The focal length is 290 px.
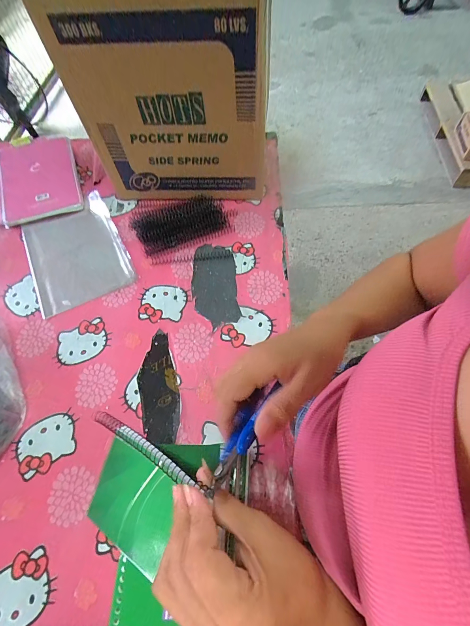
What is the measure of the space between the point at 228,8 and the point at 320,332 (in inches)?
16.17

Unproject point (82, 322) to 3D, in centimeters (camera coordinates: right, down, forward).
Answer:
(-25.7, 2.0, 49.2)

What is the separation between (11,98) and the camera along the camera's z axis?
1.618 m

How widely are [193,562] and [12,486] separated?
1.204 feet

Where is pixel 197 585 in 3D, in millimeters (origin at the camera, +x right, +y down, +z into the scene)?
(-20, 145, 141)

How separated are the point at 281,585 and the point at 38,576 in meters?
0.345

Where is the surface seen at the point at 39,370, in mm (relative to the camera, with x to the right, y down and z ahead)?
(-305, 94, 452)

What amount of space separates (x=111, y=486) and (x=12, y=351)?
349 mm

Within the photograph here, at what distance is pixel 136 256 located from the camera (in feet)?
1.813

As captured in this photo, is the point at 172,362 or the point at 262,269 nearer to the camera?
the point at 172,362

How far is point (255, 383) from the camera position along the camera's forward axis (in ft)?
0.707

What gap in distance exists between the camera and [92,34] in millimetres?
410

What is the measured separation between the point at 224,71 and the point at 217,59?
1.7 centimetres

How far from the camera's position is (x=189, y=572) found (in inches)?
5.66

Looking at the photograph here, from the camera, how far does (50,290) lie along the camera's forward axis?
0.527 m

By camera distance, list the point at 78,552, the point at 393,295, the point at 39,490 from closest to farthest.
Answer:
the point at 393,295 → the point at 78,552 → the point at 39,490

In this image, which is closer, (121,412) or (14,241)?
(121,412)

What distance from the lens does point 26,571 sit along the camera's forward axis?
1.063 ft

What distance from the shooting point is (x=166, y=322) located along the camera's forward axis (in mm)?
482

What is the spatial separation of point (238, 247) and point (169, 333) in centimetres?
20.5

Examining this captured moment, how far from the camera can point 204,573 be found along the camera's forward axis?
0.142 metres

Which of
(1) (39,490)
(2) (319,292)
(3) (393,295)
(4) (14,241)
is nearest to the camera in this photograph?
(3) (393,295)

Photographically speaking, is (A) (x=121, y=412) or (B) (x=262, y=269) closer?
(A) (x=121, y=412)
